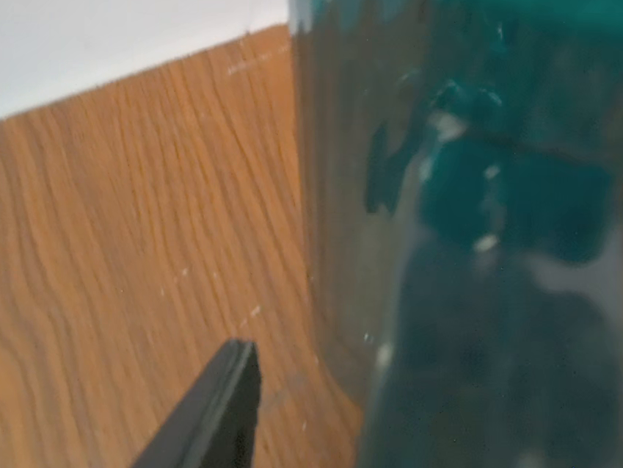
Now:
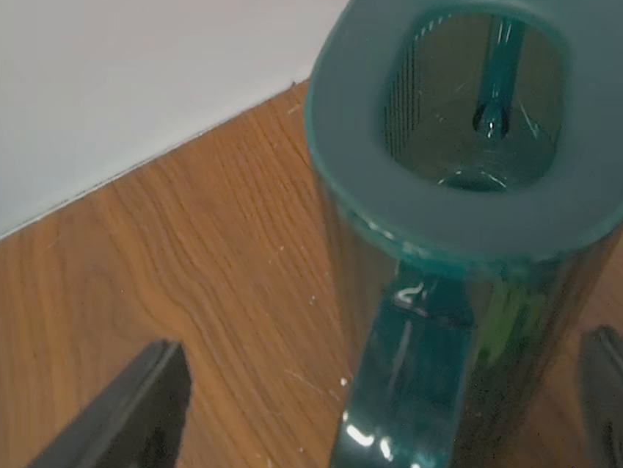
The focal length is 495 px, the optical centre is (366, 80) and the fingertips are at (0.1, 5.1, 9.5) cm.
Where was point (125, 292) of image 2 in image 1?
out of view
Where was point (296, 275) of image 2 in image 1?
[199, 318]
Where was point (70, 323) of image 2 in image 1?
out of view
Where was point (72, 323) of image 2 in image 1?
out of view
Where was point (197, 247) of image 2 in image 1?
[57, 255]
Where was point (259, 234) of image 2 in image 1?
[155, 246]
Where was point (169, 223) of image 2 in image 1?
[24, 211]
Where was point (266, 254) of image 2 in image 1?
[160, 279]
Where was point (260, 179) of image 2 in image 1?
[172, 162]
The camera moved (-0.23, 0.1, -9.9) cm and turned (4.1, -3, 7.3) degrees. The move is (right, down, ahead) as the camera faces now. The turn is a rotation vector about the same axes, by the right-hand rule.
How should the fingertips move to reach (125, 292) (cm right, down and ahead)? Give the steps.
In image 1: out of view, so can't triangulate
Depth ≈ 28.5 cm
Right of the camera ≈ -14.0 cm
Down from the camera ≈ 11.4 cm
From the fingertips = (right, down, depth) - fingertips = (-14.0, 11.4, 28.5) - (0.1, 5.1, 9.5) = (-14.1, 6.3, 19.0) cm
Between the fingers? no
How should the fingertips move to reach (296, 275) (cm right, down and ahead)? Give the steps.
In image 1: (199, 318)
Lens distortion: small
With the camera's turn undone = (199, 318) rotated by (-4.1, 3, -7.3) degrees = (256, 378)
Disparity in y = 378 - 275 = 103 px
Pixels from centre = 378 - 80 = 298 px
Depth = (focal length · move down - pixels from centre · move ahead) / disparity = (495 · 0.1 - 298 · (-9.9)) / 103 = (49.5 - (-2950.2)) / 103 = 2999.7 / 103 = 29.1 cm
Right of the camera ≈ -4.1 cm
Down from the camera ≈ 10.7 cm
From the fingertips = (right, down, depth) - fingertips = (-4.1, 10.7, 29.1) - (0.1, 5.1, 9.5) = (-4.2, 5.6, 19.6) cm
Between the fingers? no
